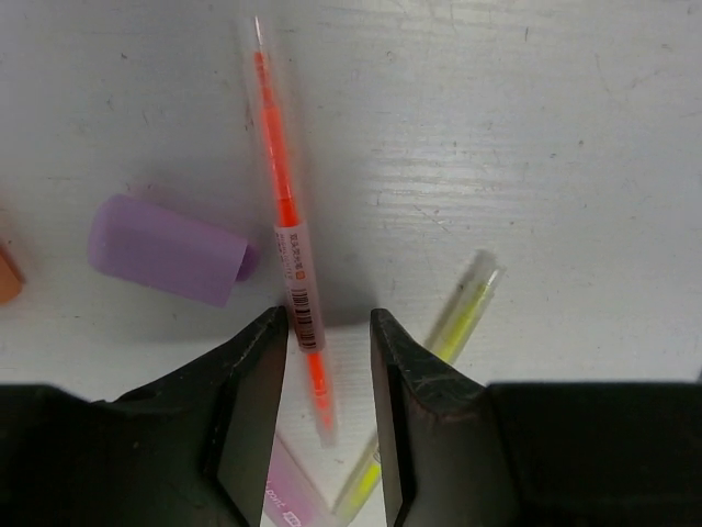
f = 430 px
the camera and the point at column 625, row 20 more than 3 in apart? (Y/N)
Y.
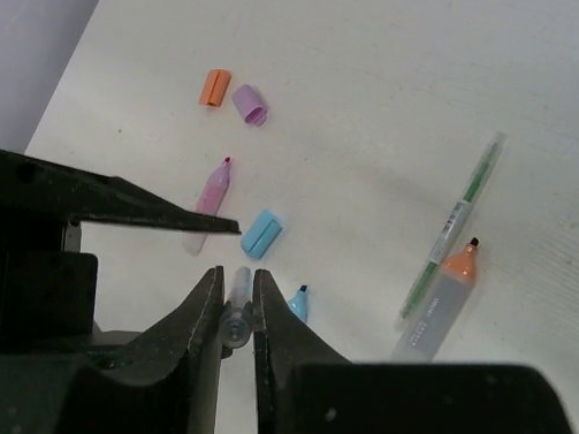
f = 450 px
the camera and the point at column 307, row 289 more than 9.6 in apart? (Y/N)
Y.
